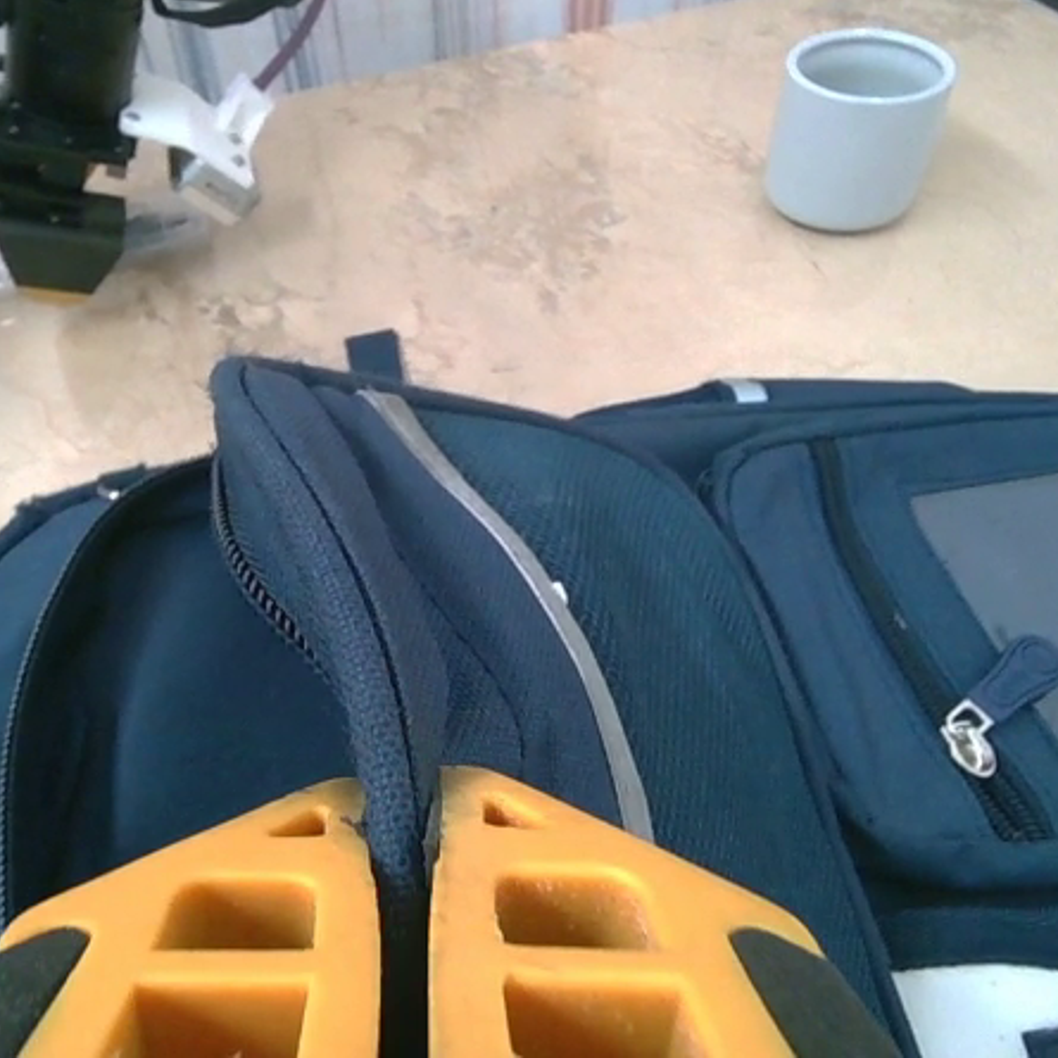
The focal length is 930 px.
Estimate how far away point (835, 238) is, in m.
0.46
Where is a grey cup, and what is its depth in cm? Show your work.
Position in the image: (866, 93)
Edge pixels: (837, 232), (879, 30)
Size in the image = √((879 − 837)² + (232 − 30)²) = 206 px
True size ≈ 9.9 cm
Depth = focal length × true size ÷ size in the image = 930 × 9.9 ÷ 206 = 44.7 cm
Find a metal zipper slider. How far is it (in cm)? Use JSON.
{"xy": [1030, 666], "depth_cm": 22.5}
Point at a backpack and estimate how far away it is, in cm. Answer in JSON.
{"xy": [823, 635], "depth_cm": 23.5}
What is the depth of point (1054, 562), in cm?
24.4
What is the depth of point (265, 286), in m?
0.49
